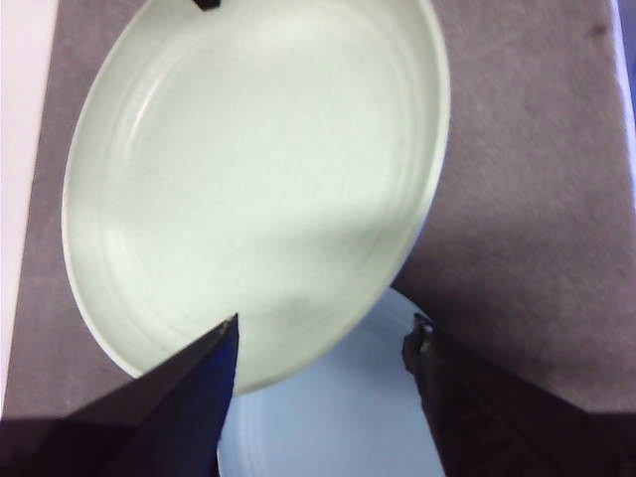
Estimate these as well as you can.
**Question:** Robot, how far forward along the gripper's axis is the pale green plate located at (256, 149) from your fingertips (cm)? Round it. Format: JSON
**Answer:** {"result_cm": 12}

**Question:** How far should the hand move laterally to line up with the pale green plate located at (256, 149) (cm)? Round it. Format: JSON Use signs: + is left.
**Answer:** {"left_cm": 4}

